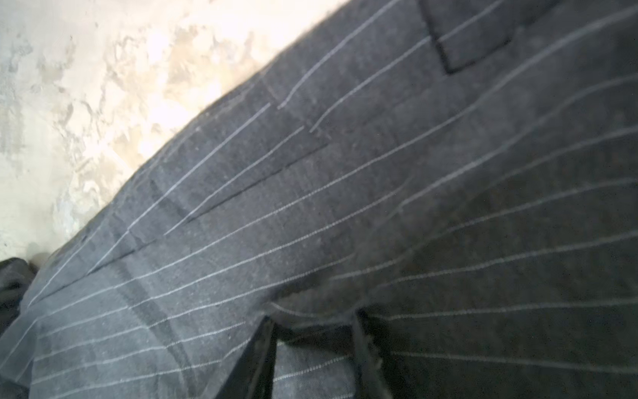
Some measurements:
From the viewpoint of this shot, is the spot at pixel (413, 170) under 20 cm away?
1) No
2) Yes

2

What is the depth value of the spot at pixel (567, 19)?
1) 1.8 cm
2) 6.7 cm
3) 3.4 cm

2

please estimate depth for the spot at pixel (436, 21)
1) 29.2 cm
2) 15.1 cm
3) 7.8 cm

3

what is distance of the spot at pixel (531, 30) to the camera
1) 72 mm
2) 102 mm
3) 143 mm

1

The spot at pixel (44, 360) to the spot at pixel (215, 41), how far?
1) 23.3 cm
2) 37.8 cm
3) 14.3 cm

1

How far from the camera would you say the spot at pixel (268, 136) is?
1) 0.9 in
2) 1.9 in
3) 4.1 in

3

